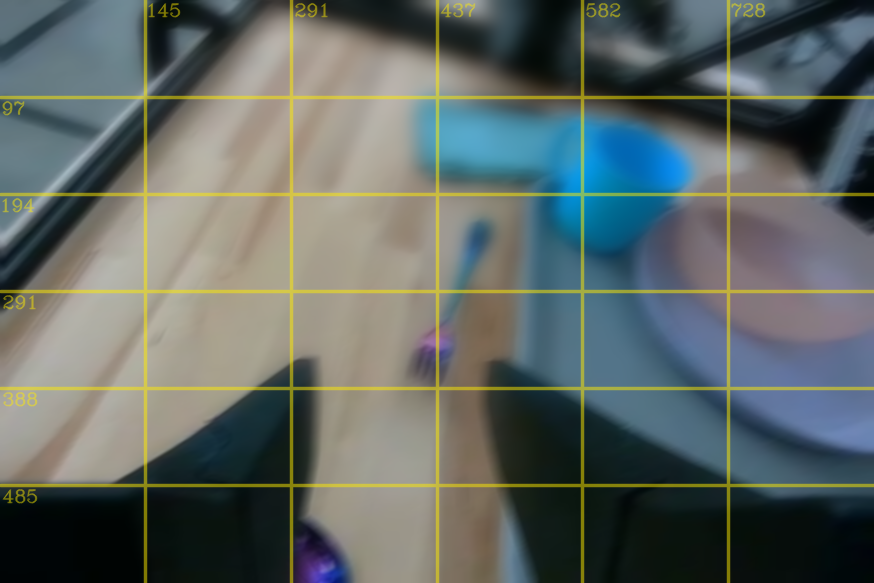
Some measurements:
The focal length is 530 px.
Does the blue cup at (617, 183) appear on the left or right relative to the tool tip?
right
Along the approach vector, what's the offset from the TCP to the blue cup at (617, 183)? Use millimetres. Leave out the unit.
340
